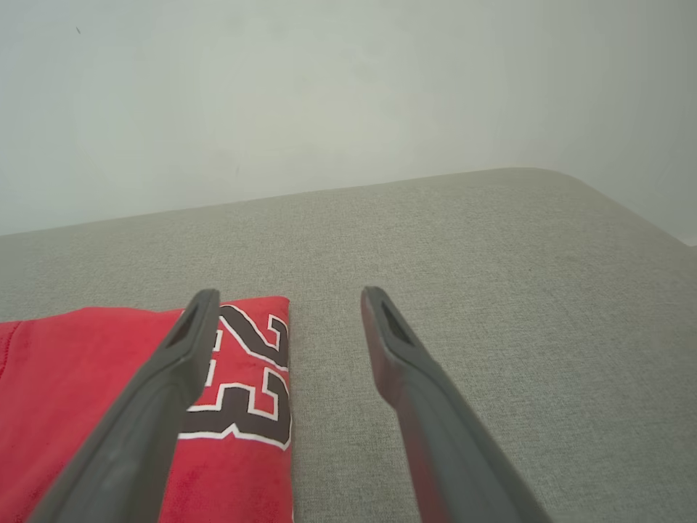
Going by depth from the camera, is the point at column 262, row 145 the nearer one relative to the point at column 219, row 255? no
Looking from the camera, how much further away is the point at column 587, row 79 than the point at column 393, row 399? 537 mm more distance.
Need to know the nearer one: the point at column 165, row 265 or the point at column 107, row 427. I'd say the point at column 107, row 427.
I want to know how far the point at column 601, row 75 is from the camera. Roughly 619 mm from the viewpoint.
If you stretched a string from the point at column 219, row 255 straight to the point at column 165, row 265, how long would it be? Around 55 mm.
